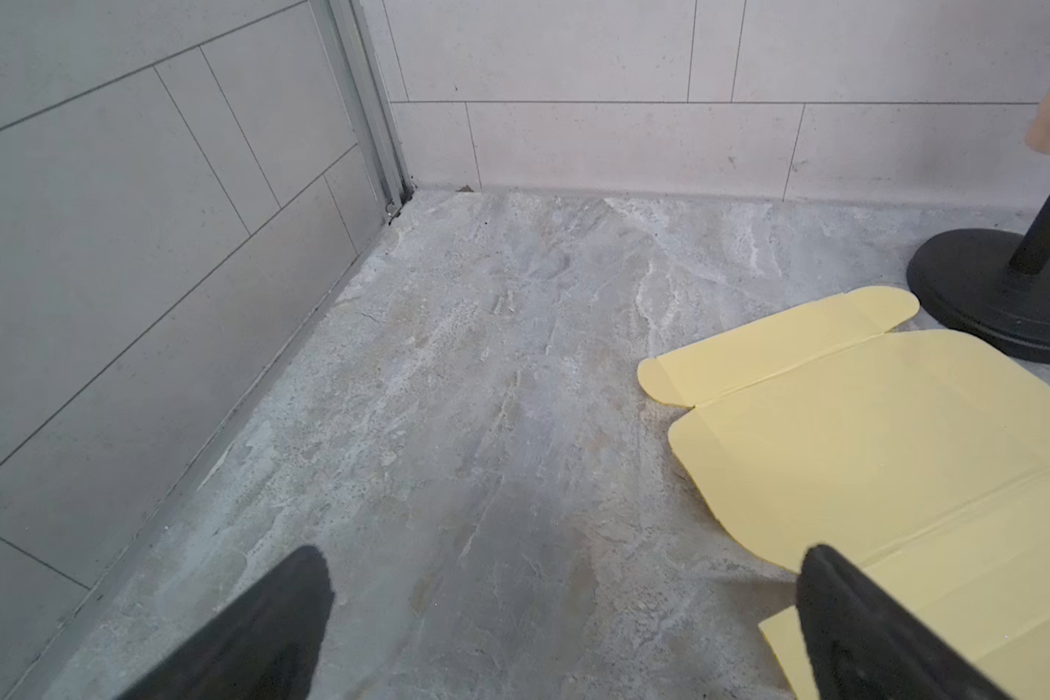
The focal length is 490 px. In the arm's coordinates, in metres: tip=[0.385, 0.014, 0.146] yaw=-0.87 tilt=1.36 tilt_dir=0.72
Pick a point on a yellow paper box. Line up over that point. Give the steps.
Yellow paper box: pixel (870, 439)
Spot straight below the gripper: below the picture
Offset right in the picture: about 0.160 m
Offset up in the picture: about 0.116 m
Picture right, in the arm's axes = (cos(yaw), sin(yaw)) = (cos(-0.87), sin(-0.87)) = (0.645, -0.764)
Picture up, in the arm's axes = (-sin(yaw), cos(yaw)) = (0.764, 0.645)
Move = offset right * picture right + offset up * picture up = 0.160 * (0.645, -0.764) + 0.116 * (0.764, 0.645) = (0.192, -0.047) m
New position = tip + move = (0.385, 0.014) + (0.192, -0.047) = (0.577, -0.033) m
Distance to move = sqrt(0.192^2 + (-0.047)^2) = 0.198 m
Lined up before moving (within 0.02 m)? 0.198 >= 0.02, so no
